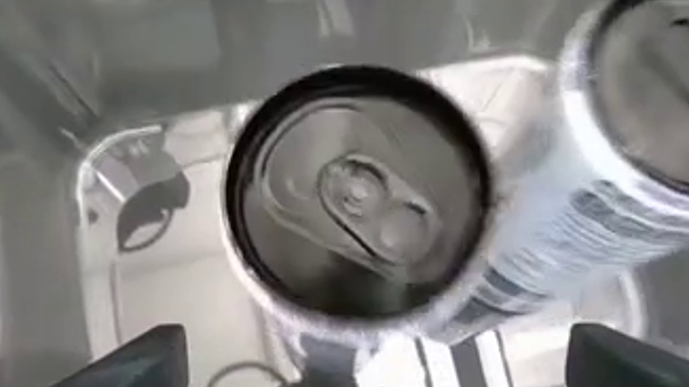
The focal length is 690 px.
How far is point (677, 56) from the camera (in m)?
0.146
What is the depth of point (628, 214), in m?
0.150
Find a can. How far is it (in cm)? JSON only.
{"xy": [360, 176], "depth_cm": 14.6}
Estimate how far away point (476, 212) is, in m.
0.140
